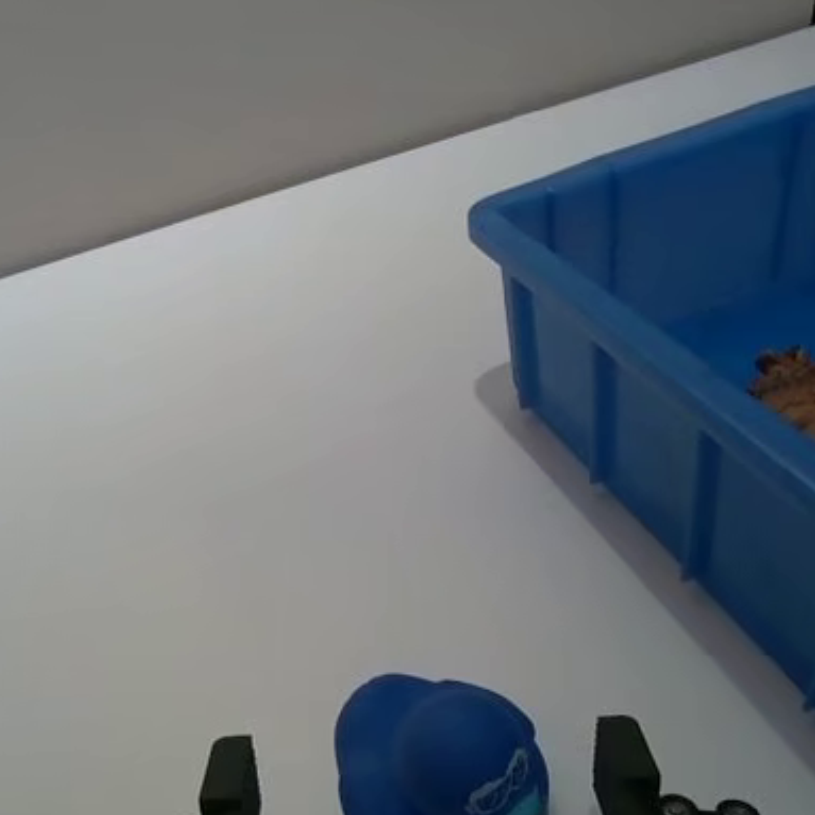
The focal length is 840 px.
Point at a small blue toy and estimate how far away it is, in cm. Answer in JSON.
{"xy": [441, 760], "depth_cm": 16.8}
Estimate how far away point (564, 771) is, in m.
0.201
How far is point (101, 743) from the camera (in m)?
0.213
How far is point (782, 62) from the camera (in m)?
0.498
